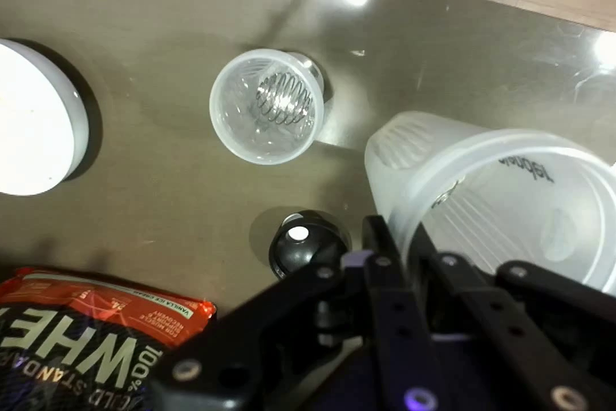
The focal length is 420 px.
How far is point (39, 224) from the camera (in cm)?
56.6
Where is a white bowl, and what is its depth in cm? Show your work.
Location: (19, 113)
Opposite edges: (20, 44), (20, 194)
Apparent size = 194 - 44 = 150 px
Actual size ≈ 16.1 cm
Depth = focal length × actual size / apparent size = 420 × 16.1 / 150 = 45.1 cm
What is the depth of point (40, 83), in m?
0.415
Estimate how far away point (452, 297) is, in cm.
10.8
